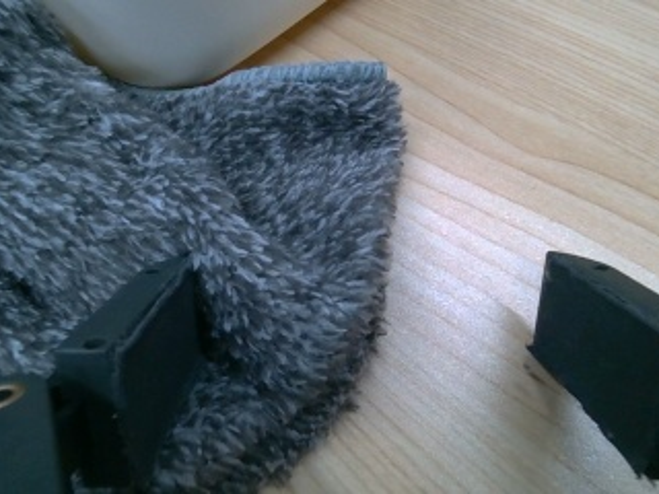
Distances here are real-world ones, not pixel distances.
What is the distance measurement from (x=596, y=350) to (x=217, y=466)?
0.226 ft

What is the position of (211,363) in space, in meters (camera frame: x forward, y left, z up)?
(0.092, 0.024, -0.024)

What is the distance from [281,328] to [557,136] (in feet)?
0.36

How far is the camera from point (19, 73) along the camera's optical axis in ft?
0.33

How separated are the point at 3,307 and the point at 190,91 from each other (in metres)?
0.07

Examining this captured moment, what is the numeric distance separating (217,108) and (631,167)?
12.1cm

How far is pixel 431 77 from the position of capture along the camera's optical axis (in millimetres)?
153

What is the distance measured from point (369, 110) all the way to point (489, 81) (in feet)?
0.19

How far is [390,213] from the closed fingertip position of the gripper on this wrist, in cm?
1.6

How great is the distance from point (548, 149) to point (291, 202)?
0.277ft

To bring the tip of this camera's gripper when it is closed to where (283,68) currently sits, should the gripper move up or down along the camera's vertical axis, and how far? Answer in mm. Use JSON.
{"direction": "up", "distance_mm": 53}

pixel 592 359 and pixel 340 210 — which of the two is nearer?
pixel 592 359

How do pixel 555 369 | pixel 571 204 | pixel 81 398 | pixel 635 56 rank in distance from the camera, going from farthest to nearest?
pixel 635 56
pixel 571 204
pixel 555 369
pixel 81 398

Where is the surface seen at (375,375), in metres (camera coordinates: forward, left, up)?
(0.111, -0.012, -0.032)

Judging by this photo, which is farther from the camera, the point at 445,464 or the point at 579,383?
the point at 445,464

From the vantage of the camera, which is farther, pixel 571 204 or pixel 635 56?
pixel 635 56

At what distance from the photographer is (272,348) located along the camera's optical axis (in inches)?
3.37

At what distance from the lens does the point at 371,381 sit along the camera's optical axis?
11.1 cm

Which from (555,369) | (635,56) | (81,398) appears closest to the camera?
(81,398)

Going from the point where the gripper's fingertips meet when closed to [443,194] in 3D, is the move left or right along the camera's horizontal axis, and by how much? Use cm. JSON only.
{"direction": "right", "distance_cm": 2.4}

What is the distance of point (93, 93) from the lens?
4.03 inches

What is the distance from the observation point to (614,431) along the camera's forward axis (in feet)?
0.23

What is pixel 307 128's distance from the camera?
0.12 m

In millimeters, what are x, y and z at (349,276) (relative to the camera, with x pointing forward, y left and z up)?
(92, -4, -6)

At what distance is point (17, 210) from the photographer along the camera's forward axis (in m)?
0.10

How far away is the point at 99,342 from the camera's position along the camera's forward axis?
0.06m

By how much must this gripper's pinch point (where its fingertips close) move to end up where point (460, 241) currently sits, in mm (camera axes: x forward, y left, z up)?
(13, -27, 8)
